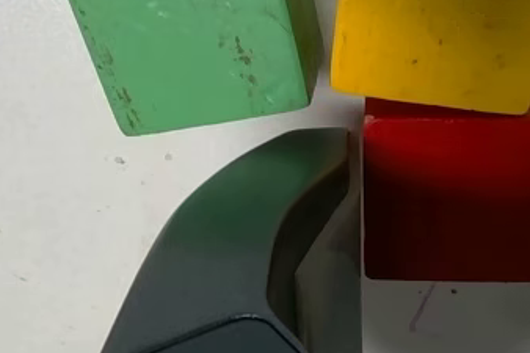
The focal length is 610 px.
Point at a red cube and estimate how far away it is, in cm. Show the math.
Pixel: (458, 181)
Edge pixels: (462, 110), (462, 280)
Span in the image = 280 - 110 = 170 px
Actual span ≈ 3.7 cm
Depth = focal length · actual span / span in the image = 610 · 3.7 / 170 = 13.3 cm
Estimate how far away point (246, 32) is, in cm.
11.6
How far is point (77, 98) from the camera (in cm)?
16.4
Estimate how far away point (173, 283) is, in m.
0.084
